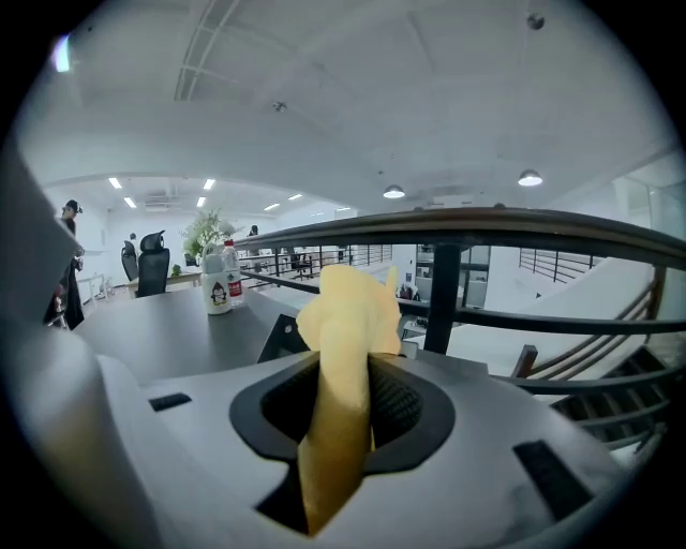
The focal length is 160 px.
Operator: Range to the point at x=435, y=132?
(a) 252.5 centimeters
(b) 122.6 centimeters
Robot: (a) 252.5 centimeters
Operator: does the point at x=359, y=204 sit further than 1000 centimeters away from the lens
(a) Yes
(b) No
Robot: (b) No
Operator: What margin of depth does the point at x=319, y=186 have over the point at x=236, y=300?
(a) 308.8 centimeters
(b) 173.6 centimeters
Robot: (a) 308.8 centimeters
